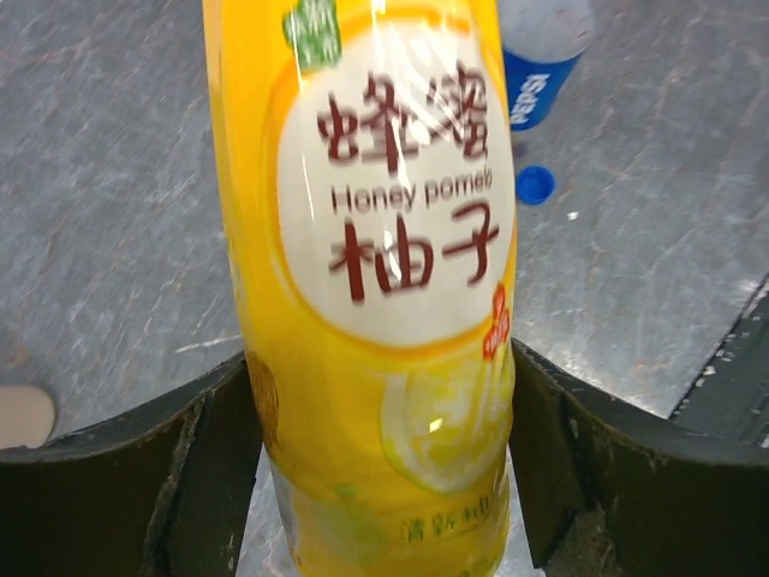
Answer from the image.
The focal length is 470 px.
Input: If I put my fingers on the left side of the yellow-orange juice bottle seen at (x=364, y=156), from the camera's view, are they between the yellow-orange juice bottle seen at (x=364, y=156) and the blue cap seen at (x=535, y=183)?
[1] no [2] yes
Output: 1
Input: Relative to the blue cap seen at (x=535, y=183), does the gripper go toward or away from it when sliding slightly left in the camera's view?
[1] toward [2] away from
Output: 2
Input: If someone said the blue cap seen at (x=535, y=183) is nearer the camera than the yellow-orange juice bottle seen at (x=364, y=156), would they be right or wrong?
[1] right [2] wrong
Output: 2
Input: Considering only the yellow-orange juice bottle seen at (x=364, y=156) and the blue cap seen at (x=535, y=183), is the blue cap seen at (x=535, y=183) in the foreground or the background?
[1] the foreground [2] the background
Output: 2
